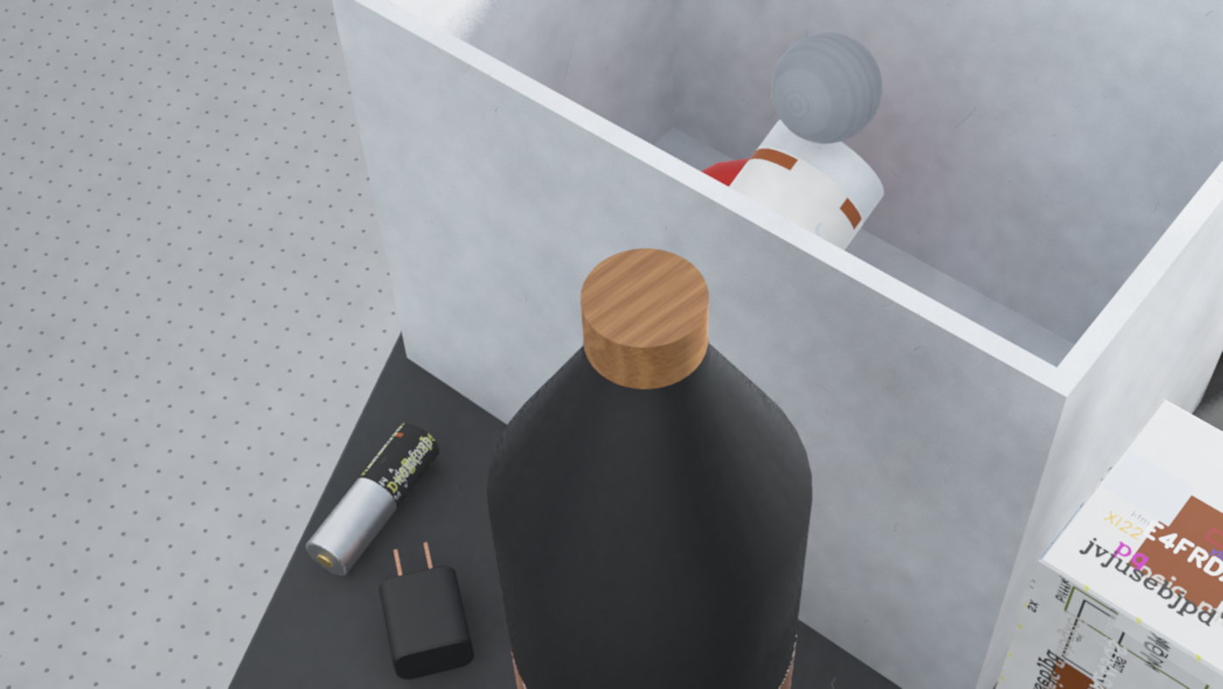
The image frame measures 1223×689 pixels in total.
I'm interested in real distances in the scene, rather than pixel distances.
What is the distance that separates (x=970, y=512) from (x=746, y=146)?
0.322 metres

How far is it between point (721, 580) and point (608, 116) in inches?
16.28

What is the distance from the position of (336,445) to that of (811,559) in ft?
3.855

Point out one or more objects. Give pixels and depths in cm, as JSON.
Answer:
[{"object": "plug", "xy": [425, 621], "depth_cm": 66.1}, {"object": "bottle", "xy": [650, 502], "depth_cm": 40.6}]

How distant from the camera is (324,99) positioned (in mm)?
2084

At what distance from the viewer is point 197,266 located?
6.294 feet

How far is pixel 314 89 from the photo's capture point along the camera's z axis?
209.5cm

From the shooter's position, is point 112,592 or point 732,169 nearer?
point 732,169

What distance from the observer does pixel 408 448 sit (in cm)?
71.5

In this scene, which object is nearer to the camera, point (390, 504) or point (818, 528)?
point (818, 528)

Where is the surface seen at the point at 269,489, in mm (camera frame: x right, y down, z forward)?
(-356, 150, 1725)

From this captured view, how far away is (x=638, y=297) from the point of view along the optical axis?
38.6 cm

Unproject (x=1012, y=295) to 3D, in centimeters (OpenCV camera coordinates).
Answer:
(18.6, -2.3, 76.7)

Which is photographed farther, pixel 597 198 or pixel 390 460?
pixel 390 460

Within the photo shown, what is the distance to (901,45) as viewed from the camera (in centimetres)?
70.9

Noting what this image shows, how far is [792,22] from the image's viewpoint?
2.443 feet

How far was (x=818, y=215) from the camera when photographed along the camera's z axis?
654mm

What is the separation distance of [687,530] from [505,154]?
8.79 inches
